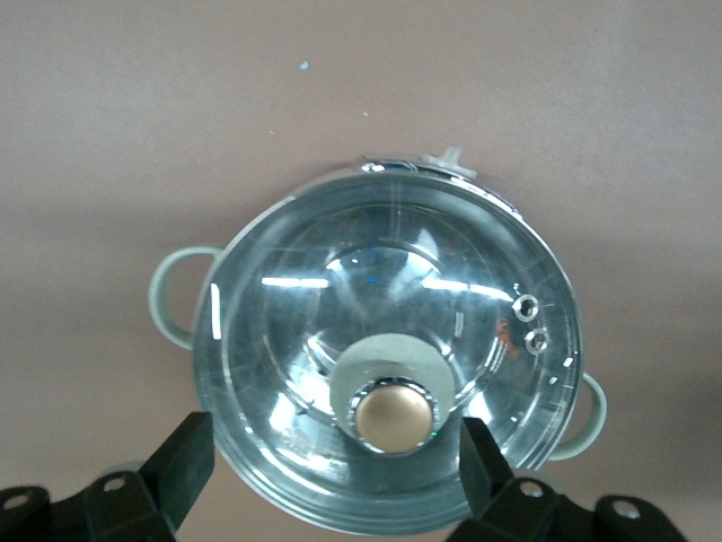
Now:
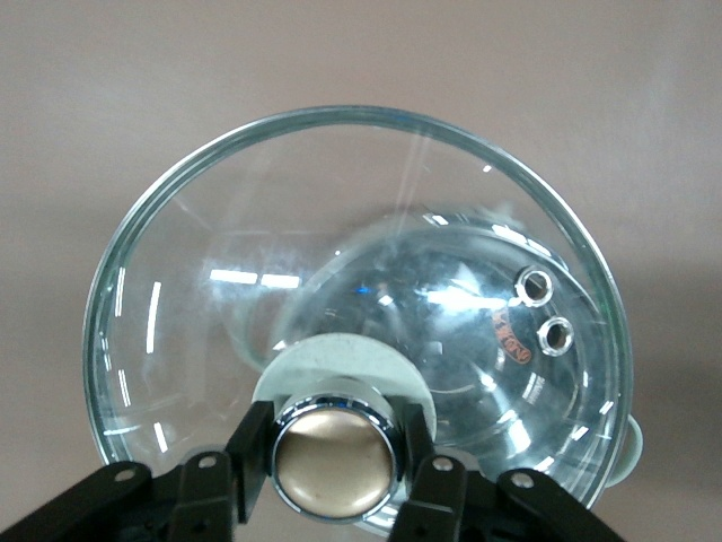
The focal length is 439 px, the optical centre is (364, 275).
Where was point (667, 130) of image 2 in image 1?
[624, 57]
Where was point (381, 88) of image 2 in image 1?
[308, 26]
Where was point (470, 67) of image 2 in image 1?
out of view
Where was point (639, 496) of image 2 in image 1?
[611, 453]
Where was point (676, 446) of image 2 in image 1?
[647, 399]
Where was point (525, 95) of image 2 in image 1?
[468, 25]
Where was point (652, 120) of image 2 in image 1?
[608, 47]
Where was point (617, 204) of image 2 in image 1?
[575, 144]
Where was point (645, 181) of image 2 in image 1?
[604, 116]
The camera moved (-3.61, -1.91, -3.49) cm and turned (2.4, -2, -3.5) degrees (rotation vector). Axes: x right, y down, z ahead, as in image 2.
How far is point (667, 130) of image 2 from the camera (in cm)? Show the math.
In image 1: (624, 57)
Lens distortion: small
Without the rotation = (624, 57) rotated by (-2.4, 2, 3.5) degrees = (652, 92)
Shift in y = 92 - 130 = -38 px
Pixels from centre = 92 - 275 = -183 px
Depth = (focal length * move down - pixels from centre * move ahead) / shift = (439 * (-1.91) - (-183) * (-3.49)) / (-38) = (-838.49 - 638.67) / (-38) = -1477.16 / (-38) = 38.9 cm
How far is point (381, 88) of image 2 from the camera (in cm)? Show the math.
In image 1: (308, 26)
Lens distortion: small
Without the rotation = (308, 26) rotated by (-2.4, 2, 3.5) degrees = (339, 48)
Shift in x = 339 - 381 = -42 px
Pixels from centre = 339 - 364 = -25 px
Depth = (focal length * move right - pixels from centre * move ahead) / shift = (439 * (-3.61) - (-25) * (-3.49)) / (-42) = (-1584.79 - 87.25) / (-42) = -1672.04 / (-42) = 39.8 cm
